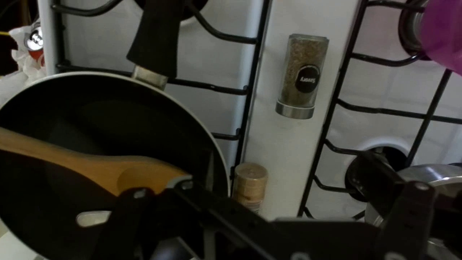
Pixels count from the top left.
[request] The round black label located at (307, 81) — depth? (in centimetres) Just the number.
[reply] 29.1
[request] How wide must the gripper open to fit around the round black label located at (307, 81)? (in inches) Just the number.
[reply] 1.0
